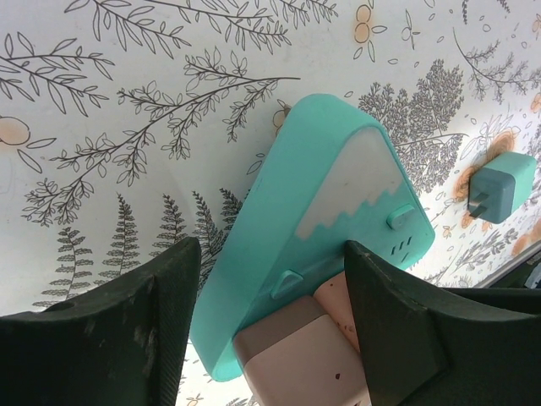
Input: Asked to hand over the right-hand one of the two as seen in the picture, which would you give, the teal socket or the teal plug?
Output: The teal plug
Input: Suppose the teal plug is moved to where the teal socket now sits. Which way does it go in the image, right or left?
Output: Left
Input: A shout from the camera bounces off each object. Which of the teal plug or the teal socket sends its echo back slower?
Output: The teal plug
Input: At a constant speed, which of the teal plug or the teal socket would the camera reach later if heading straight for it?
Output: The teal plug
